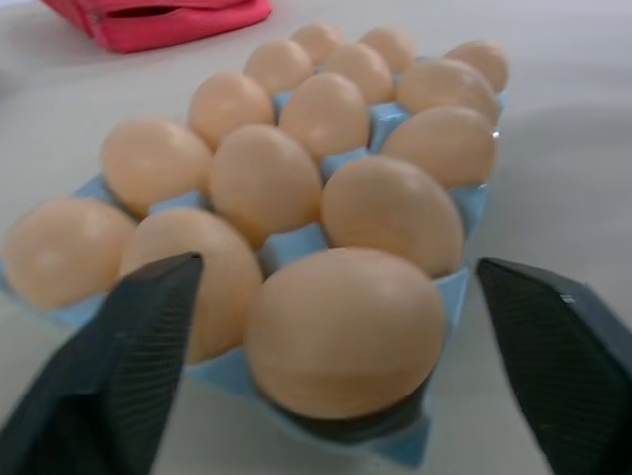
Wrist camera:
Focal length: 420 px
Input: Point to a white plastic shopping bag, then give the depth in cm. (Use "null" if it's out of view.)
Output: null
Input: Give a pixel on any corner egg, and its distance along the optical axis in cm. (Use "null" if it's out of view.)
Output: (345, 332), 8.3 centimeters
